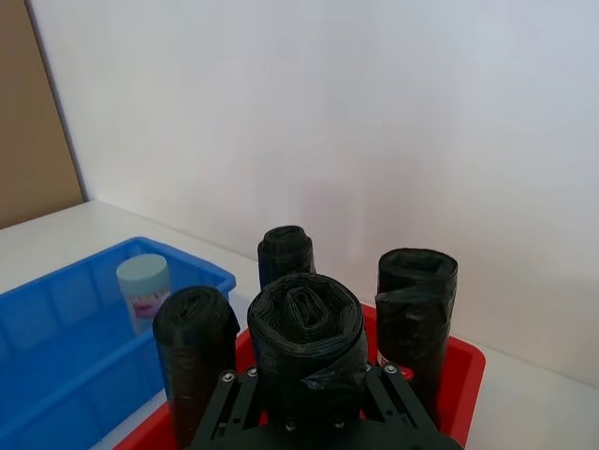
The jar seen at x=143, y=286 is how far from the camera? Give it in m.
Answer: 0.364 meters
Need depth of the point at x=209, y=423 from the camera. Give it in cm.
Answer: 12.0 centimeters
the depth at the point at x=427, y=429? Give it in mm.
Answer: 116 millimeters
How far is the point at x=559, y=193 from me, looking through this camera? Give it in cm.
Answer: 30.0 centimeters
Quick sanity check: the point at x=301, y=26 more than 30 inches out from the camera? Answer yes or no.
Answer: No
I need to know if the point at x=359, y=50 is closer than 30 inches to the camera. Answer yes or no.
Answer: Yes
